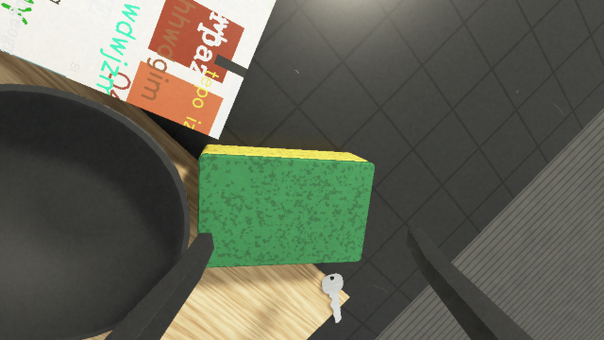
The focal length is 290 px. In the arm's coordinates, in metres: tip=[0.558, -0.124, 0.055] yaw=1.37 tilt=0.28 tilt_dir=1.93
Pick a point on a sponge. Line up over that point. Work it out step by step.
Sponge: pixel (282, 205)
Going straight down, the gripper lands at: (292, 207)
Gap right in the image ≈ -0.007 m
Gap up in the image ≈ 0.003 m
Image right, in the arm's axes = (cos(yaw), sin(yaw)) = (cos(1.37), sin(1.37)) = (0.199, 0.980)
Image up, in the arm's axes = (-sin(yaw), cos(yaw)) = (-0.980, 0.199)
Move = gap right × image right + gap up × image up = -0.007 × (0.199, 0.980) + 0.003 × (-0.980, 0.199) = (-0.004, -0.006) m
New position = tip + move = (0.558, -0.124) + (-0.004, -0.006) = (0.554, -0.130) m
Distance to move = √((-0.004)² + (-0.006)²) = 0.007 m
Lined up before the move (within 0.02 m)? 0.007 < 0.02, so yes
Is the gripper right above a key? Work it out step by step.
Key: pixel (332, 291)
Going straight down, the gripper lands at: (292, 207)
Gap right in the image ≈ 0.039 m
Gap up in the image ≈ -0.094 m
Image right, in the arm's axes = (cos(yaw), sin(yaw)) = (cos(1.37), sin(1.37)) = (0.199, 0.980)
Image up, in the arm's axes = (-sin(yaw), cos(yaw)) = (-0.980, 0.199)
Move = gap right × image right + gap up × image up = 0.039 × (0.199, 0.980) + (-0.094) × (-0.980, 0.199) = (0.100, 0.020) m
New position = tip + move = (0.558, -0.124) + (0.100, 0.020) = (0.658, -0.104) m
Distance to move = √(0.100² + 0.020²) = 0.102 m
Lined up (within 0.02 m)? 0.102 ≥ 0.02, so no
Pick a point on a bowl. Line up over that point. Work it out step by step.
Bowl: pixel (80, 214)
Going straight down, the gripper lands at: (292, 207)
Gap right in the image ≈ -0.133 m
Gap up in the image ≈ -0.004 m
Image right, in the arm's axes = (cos(yaw), sin(yaw)) = (cos(1.37), sin(1.37)) = (0.199, 0.980)
Image up, in the arm's axes = (-sin(yaw), cos(yaw)) = (-0.980, 0.199)
Move = gap right × image right + gap up × image up = -0.133 × (0.199, 0.980) + (-0.004) × (-0.980, 0.199) = (-0.023, -0.131) m
New position = tip + move = (0.558, -0.124) + (-0.023, -0.131) = (0.535, -0.255) m
Distance to move = √((-0.023)² + (-0.131)²) = 0.133 m
Lined up before the move (within 0.02 m)? 0.133 ≥ 0.02, so no
